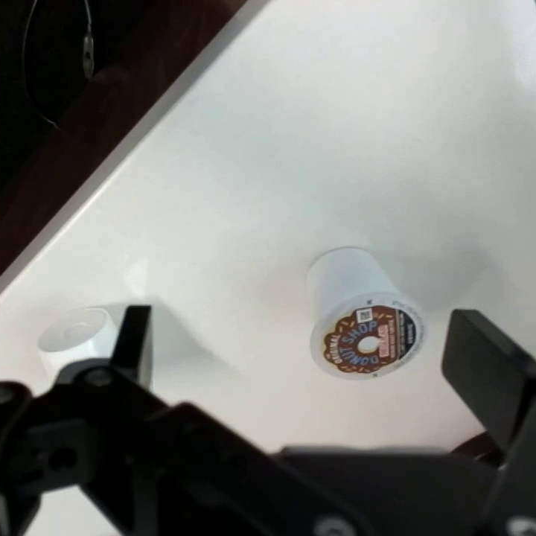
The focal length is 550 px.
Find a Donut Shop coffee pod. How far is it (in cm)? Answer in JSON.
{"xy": [368, 326], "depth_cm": 22.7}
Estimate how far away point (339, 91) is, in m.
0.22
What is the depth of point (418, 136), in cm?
23.0
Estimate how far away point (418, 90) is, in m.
0.22
